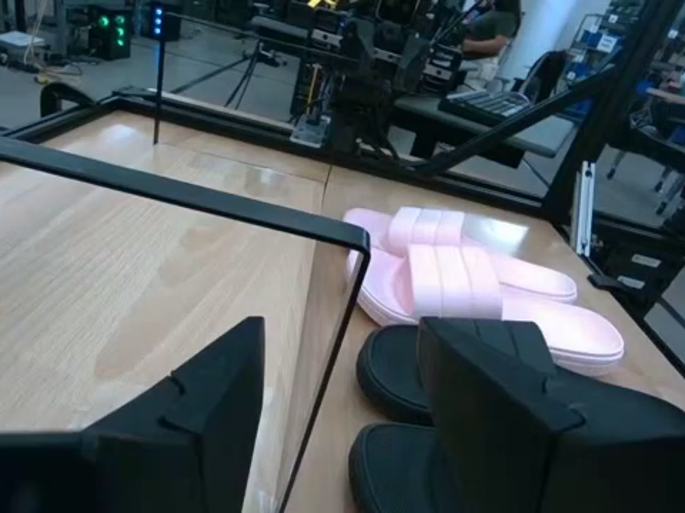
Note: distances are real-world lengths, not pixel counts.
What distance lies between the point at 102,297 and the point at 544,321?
1.213 ft

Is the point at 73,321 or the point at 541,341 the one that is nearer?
the point at 73,321

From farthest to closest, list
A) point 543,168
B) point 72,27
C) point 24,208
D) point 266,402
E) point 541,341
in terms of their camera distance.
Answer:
point 72,27, point 543,168, point 24,208, point 541,341, point 266,402

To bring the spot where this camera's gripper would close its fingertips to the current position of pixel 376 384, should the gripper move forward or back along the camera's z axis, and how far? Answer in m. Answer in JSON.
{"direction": "forward", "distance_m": 0.199}

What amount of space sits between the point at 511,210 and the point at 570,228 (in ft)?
0.30

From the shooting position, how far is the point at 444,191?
2.498 ft

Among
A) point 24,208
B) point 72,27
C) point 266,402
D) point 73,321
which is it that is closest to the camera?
point 266,402

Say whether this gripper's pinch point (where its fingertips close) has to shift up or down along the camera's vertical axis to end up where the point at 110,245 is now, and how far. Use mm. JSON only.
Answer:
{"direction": "up", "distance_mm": 29}

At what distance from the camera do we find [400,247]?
1.486 feet

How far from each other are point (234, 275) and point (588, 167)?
0.59 m

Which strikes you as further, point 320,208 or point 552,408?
point 320,208

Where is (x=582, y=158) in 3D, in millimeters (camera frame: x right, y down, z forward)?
(362, -148, 730)

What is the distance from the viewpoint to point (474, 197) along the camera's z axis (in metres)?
0.77

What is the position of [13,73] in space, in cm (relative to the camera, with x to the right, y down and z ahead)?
(-241.3, -134.8, 318.1)

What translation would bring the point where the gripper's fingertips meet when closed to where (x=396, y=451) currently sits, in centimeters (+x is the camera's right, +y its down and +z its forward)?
(2.9, 9.1, 15.5)

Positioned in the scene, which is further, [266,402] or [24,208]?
[24,208]

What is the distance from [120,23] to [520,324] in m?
4.53

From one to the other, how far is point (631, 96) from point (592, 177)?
0.391ft

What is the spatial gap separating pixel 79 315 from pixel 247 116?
0.60 m

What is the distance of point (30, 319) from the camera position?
0.949ft

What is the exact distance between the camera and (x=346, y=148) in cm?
75.1

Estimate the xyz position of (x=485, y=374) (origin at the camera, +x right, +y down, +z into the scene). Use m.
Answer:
(0.023, 0.019, 0.078)

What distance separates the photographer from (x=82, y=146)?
1.848ft

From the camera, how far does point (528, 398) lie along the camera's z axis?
0.227 feet

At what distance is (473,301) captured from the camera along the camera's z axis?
381mm

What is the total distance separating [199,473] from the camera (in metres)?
0.06

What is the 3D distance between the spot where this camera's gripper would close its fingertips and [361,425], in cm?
21.3
